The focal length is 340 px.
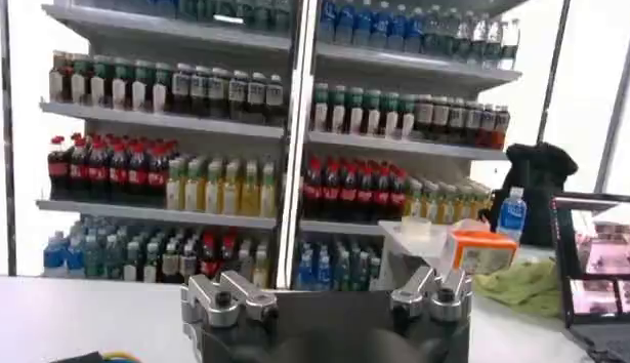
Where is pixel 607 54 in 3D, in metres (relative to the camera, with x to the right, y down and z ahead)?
(1.757, -0.756, 2.032)

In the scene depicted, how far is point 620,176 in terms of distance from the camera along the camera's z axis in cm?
204.8

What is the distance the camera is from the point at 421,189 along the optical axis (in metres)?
1.42

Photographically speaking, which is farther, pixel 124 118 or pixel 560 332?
pixel 124 118

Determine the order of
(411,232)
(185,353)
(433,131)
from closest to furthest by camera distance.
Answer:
(185,353) → (411,232) → (433,131)

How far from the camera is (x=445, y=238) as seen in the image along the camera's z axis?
1103mm

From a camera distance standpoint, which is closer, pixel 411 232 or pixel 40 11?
pixel 411 232

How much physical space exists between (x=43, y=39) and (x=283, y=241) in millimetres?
1665

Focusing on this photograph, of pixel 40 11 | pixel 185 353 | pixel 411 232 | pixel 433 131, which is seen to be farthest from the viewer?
pixel 40 11

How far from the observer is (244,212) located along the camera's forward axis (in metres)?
1.36

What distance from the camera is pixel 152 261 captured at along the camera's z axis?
1.34 meters

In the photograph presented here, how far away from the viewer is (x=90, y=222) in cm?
150.1

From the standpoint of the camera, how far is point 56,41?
1754mm

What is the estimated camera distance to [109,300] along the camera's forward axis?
52.6 cm

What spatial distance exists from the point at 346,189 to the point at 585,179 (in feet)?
5.81

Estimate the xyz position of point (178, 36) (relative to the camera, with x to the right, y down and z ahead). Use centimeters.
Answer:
(-53.3, -56.6, 133.4)

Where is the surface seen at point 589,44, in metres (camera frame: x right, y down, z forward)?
(1.626, -0.808, 2.008)

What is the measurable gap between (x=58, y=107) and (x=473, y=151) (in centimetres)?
162.4

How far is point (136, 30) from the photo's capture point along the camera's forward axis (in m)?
1.30

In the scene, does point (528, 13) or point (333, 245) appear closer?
point (333, 245)

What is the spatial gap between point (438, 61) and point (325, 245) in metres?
0.94

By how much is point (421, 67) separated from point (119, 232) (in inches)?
55.72

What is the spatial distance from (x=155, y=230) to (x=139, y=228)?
68mm
